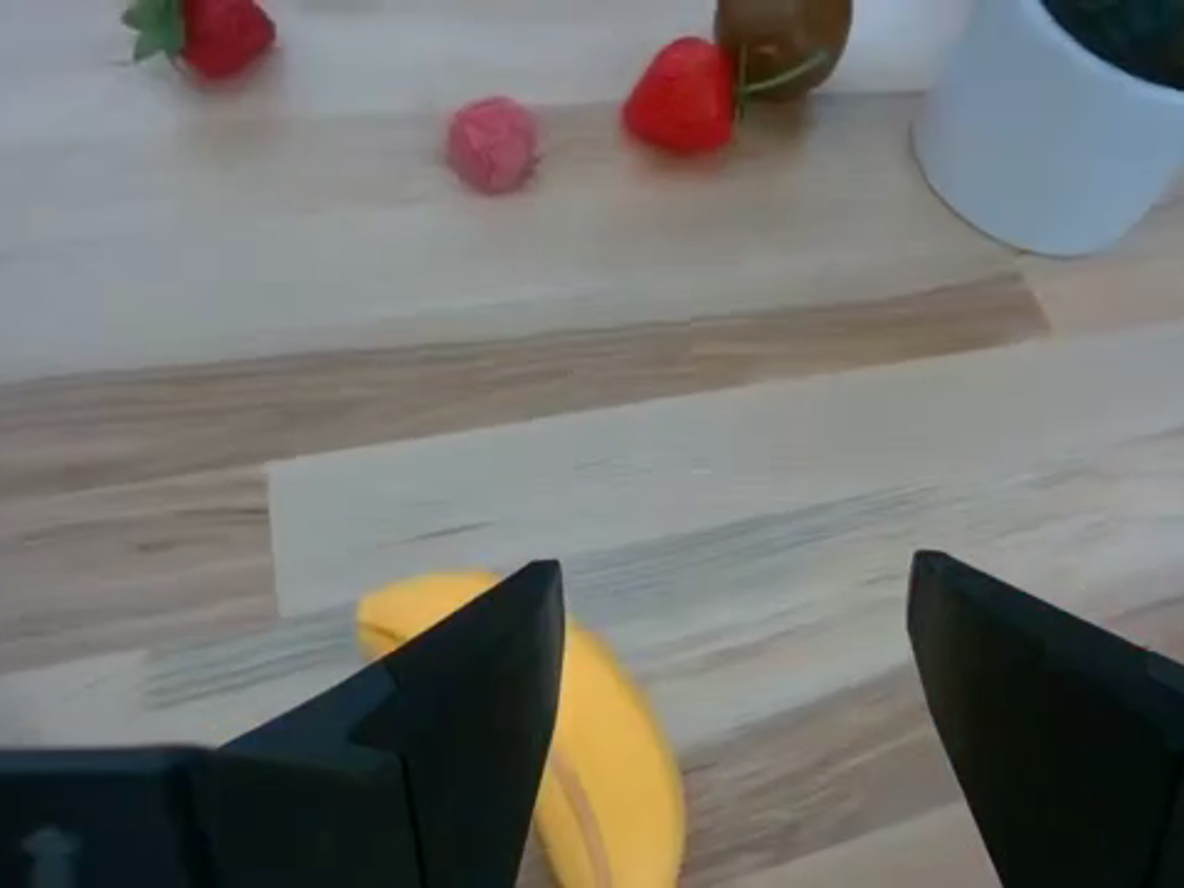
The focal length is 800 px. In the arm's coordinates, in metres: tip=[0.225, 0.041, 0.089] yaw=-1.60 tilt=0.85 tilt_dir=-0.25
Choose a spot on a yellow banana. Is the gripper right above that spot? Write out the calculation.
Yellow banana: at (593, 738)
Spot straight below the gripper: (625, 691)
Offset right in the picture ≈ -0.007 m
Offset up in the picture ≈ -0.010 m
Picture right, in the arm's axes = (cos(yaw), sin(yaw)) = (cos(-1.60), sin(-1.60)) = (-0.029, -1.000)
Picture up, in the arm's axes = (-sin(yaw), cos(yaw)) = (1.000, -0.029)
Move = offset right × picture right + offset up × picture up = -0.007 × (-0.029, -1.000) + (-0.010) × (1.000, -0.029) = (-0.010, 0.007) m
Goal = tip + move = (0.225, 0.041) + (-0.010, 0.007) = (0.215, 0.048) m
Length of the move = √((-0.010)² + 0.007²) = 0.012 m
Lined up (within 0.02 m)? 0.012 < 0.02, so yes
